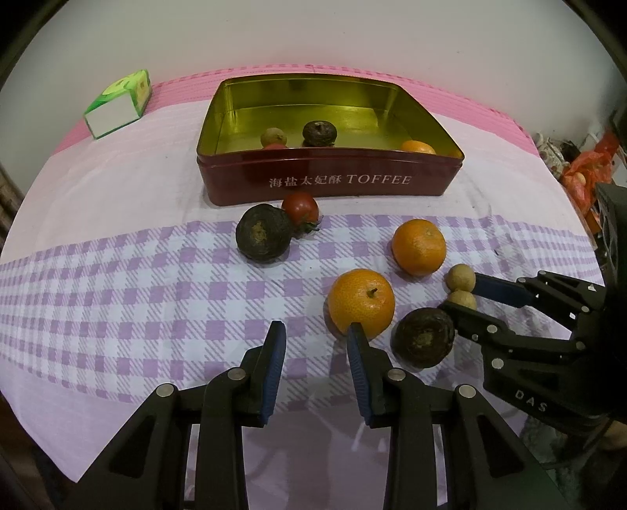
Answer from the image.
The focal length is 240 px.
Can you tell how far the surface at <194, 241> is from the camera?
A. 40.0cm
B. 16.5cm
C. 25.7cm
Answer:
B.
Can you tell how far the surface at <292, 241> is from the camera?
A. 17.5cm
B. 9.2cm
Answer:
A.
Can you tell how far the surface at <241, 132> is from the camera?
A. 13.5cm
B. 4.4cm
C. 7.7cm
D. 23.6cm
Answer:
D.
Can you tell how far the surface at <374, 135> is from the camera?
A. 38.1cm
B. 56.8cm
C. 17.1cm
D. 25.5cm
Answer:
D.
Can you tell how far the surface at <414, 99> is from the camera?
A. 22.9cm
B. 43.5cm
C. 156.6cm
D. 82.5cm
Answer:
A.
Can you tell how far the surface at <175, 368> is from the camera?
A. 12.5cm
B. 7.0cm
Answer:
A.
